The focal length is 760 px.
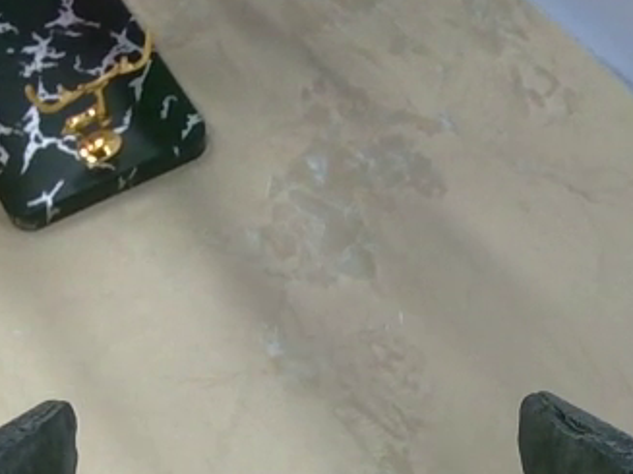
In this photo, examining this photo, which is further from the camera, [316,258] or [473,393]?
[316,258]

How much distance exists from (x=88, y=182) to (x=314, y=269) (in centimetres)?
15.2

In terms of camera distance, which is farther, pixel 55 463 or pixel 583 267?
pixel 583 267

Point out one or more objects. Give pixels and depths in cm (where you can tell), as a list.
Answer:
- table (438, 258): 50.3 cm
- wine glass rack (31, 55)

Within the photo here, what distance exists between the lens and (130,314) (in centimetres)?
45.8

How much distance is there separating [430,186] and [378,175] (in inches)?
1.44

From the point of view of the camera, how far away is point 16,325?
0.446 meters

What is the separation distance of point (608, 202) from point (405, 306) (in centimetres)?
17.4

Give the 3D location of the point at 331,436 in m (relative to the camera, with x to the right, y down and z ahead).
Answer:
(0.009, 0.116, 0.435)

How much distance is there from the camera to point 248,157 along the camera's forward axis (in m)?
0.525

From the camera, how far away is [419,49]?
59.2 centimetres

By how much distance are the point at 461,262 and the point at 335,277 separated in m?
0.085

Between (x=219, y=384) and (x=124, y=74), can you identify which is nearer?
(x=219, y=384)

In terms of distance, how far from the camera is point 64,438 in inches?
5.52

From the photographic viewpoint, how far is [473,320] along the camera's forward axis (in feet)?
1.586

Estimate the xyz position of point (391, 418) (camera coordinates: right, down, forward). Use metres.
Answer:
(0.045, 0.108, 0.444)

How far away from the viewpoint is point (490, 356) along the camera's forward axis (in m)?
0.472

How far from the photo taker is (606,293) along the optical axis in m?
0.505
